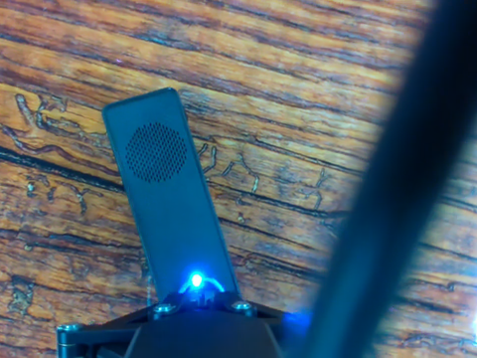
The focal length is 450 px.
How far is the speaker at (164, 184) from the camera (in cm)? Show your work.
Real size ≈ 13.6 cm
Opposite edges: (137, 96), (192, 273)
Apparent size = √((192 - 137)² + (273 - 96)²) = 185 px
Depth = focal length × real size / apparent size = 450 × 13.6 / 185 = 33.1 cm
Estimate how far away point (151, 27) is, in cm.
39.1
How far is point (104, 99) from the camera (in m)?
0.388
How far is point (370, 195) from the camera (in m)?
0.397
